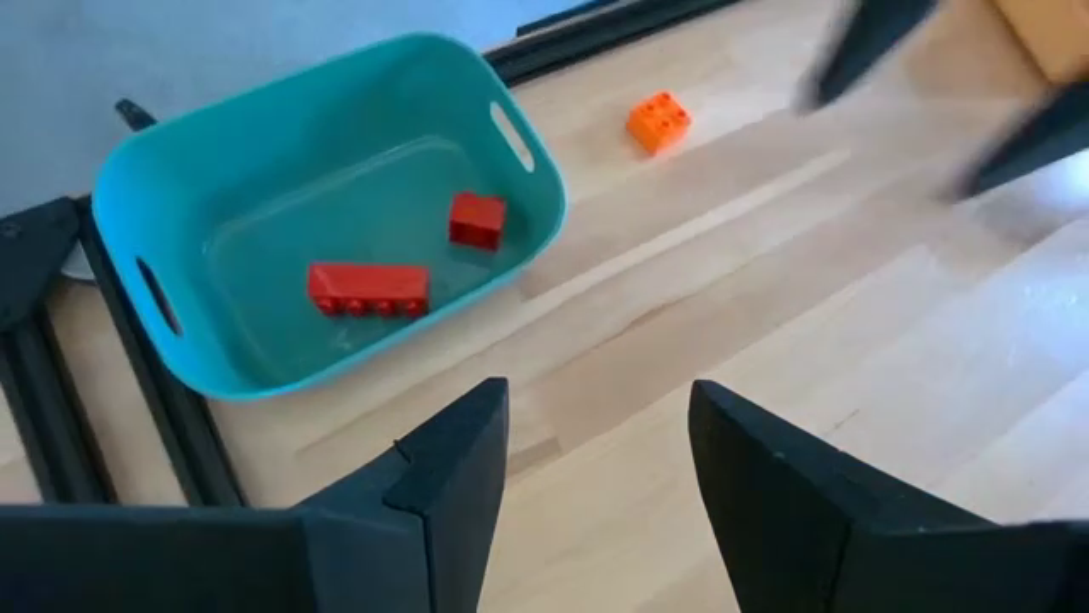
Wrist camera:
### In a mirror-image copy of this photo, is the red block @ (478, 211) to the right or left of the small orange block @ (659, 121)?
Right.

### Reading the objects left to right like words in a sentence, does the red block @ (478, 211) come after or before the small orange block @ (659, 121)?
Before.

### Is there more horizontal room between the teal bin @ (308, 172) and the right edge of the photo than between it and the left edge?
Yes.

